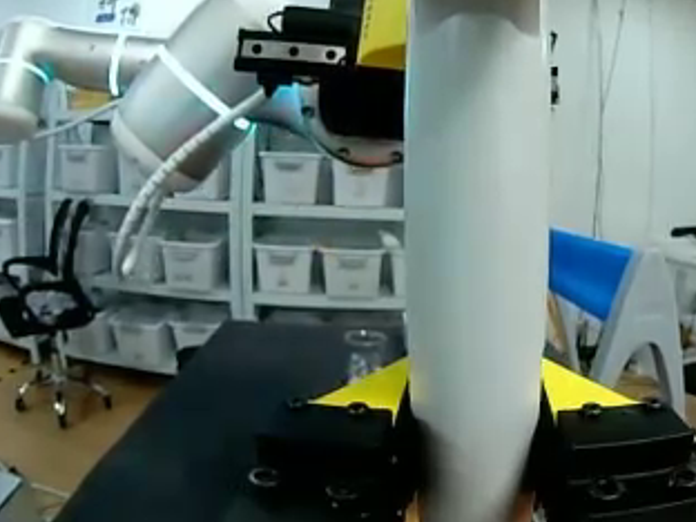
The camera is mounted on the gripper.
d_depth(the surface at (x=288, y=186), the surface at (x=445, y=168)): 2.08 meters
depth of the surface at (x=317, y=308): 2.48 meters
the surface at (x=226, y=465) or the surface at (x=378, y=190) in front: the surface at (x=226, y=465)
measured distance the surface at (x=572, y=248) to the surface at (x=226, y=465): 0.46 meters
